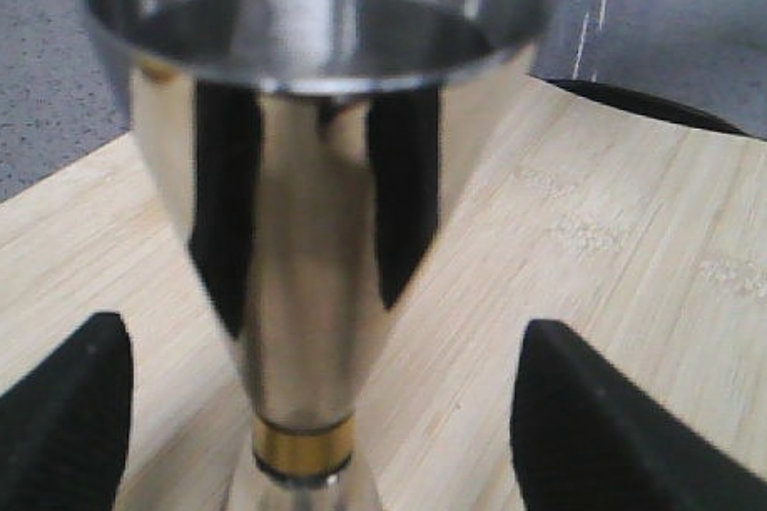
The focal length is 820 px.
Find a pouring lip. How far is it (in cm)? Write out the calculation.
Location: (508, 29)
Opposite edges: (82, 3), (545, 3)
Apparent size = 545 - 82 = 463 px
Actual size ≈ 4.7 cm
Depth = focal length · actual size / apparent size = 820 · 4.7 / 463 = 8.3 cm
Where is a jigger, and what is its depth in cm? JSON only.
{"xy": [353, 112], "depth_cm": 6.7}
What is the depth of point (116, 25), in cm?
8.5
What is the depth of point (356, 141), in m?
0.069
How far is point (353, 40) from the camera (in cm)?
9.9
